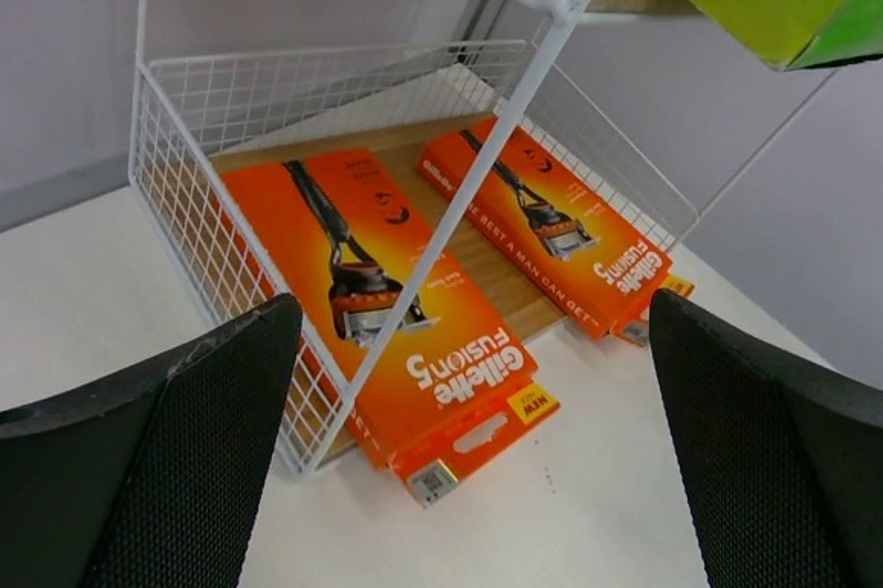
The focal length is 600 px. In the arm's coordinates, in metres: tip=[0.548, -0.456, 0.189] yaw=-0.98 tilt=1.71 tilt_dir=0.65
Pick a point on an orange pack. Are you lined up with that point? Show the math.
Orange pack: pixel (599, 269)
Going straight down, the gripper lands at: (318, 543)
Gap right in the image ~ 0.146 m
Gap up in the image ~ 0.182 m
Image right, in the arm's axes = (cos(yaw), sin(yaw)) = (cos(-0.98), sin(-0.98)) = (0.557, -0.830)
Image up, in the arm's axes = (-sin(yaw), cos(yaw)) = (0.830, 0.557)
Move = gap right * image right + gap up * image up = 0.146 * (0.557, -0.830) + 0.182 * (0.830, 0.557) = (0.232, -0.020) m
New position = tip + move = (0.548, -0.456) + (0.232, -0.020) = (0.780, -0.476) m
Distance to move = sqrt(0.232**2 + (-0.020)**2) = 0.233 m
Lined up (within 0.02 m)? 0.233 >= 0.02, so no
